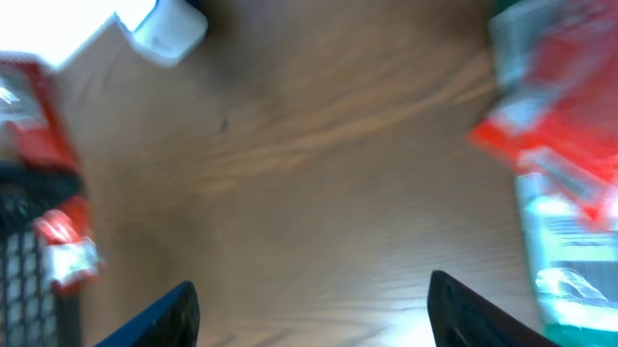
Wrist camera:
The along-axis distance from the fingertips to the green packet at 580,258 works out to 11.7 centimeters.
To center on the green packet at 580,258, the arm must translate right.
